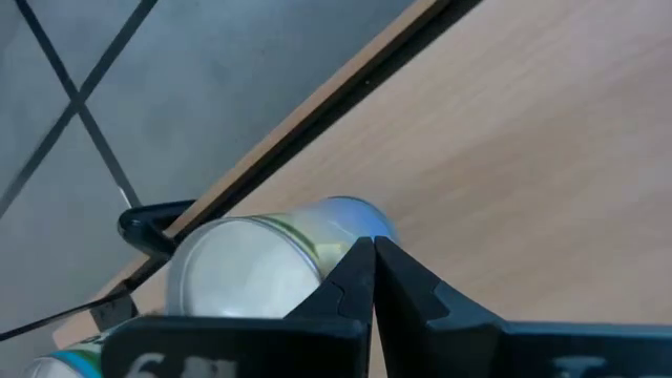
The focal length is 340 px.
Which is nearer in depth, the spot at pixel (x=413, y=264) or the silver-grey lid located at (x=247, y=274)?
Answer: the spot at pixel (x=413, y=264)
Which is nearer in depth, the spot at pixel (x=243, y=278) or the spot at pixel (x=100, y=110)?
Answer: the spot at pixel (x=243, y=278)
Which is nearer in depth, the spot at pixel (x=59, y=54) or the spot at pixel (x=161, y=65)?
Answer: the spot at pixel (x=161, y=65)
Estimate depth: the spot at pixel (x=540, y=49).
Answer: about 158 millimeters
